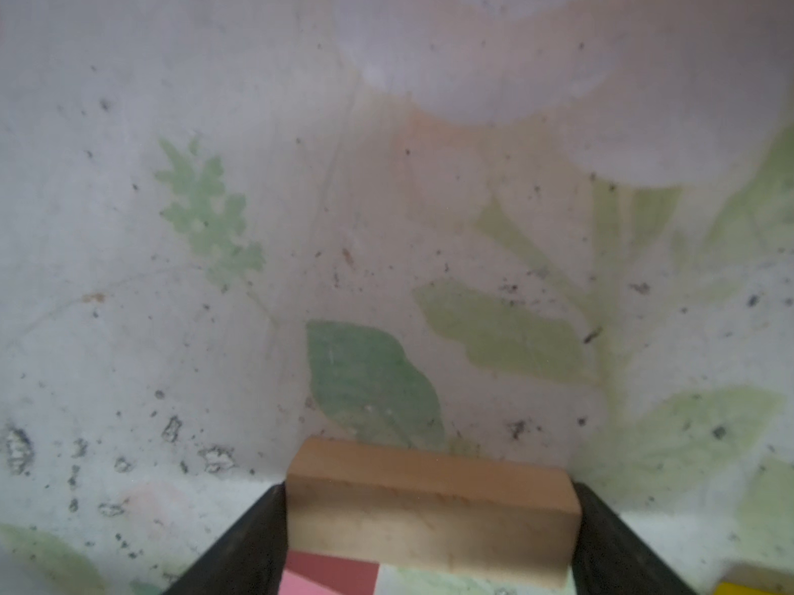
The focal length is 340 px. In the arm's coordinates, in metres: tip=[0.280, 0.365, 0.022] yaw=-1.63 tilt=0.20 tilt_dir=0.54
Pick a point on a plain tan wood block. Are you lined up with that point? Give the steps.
Plain tan wood block: pixel (388, 505)
Spot straight below the gripper: (424, 502)
Offset right in the image ~ -0.008 m
Offset up in the image ~ 0.008 m
Image right, in the arm's axes = (cos(yaw), sin(yaw)) = (cos(-1.63), sin(-1.63)) = (-0.059, -0.998)
Image up, in the arm's axes = (-sin(yaw), cos(yaw)) = (0.998, -0.059)
Move = offset right * image right + offset up * image up = -0.008 * (-0.059, -0.998) + 0.008 * (0.998, -0.059) = (0.008, 0.008) m
Target = tip + move = (0.280, 0.365) + (0.008, 0.008) = (0.288, 0.373) m
Distance to move = sqrt(0.008**2 + 0.008**2) = 0.011 m
Lined up (within 0.02 m)? 0.011 < 0.02, so yes
